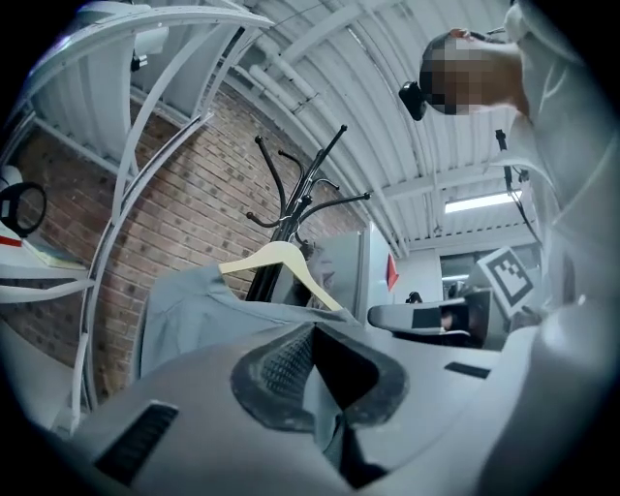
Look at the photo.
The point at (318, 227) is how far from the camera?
132cm
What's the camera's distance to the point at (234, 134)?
77cm
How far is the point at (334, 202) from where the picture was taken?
42cm
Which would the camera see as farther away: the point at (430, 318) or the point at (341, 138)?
the point at (341, 138)
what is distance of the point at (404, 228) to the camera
271cm
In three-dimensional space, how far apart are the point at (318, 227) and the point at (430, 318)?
123cm
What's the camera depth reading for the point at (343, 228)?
167cm
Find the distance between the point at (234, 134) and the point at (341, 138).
87cm
